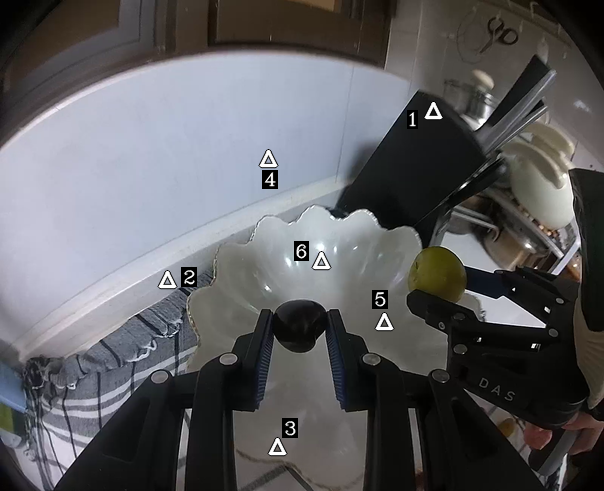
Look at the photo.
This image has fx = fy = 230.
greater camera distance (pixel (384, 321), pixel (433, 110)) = pixel (384, 321)
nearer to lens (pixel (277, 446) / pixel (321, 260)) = pixel (277, 446)
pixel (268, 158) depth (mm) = 260
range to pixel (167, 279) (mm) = 240
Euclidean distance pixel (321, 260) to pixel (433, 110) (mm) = 221
